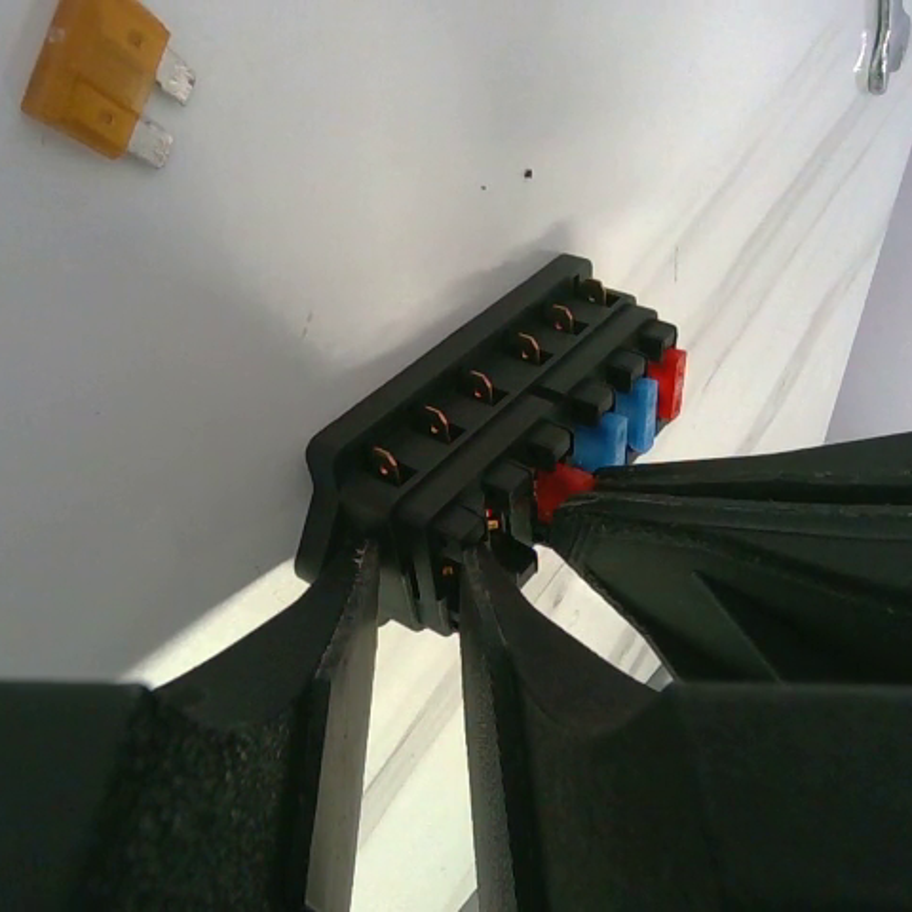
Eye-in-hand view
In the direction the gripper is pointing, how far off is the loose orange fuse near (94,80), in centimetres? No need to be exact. The loose orange fuse near (94,80) is 1 cm ahead.
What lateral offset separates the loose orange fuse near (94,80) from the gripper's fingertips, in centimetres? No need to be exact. It comes to 3 cm left.
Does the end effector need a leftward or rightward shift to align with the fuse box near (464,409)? Easy: right.
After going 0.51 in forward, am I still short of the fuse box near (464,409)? Yes.
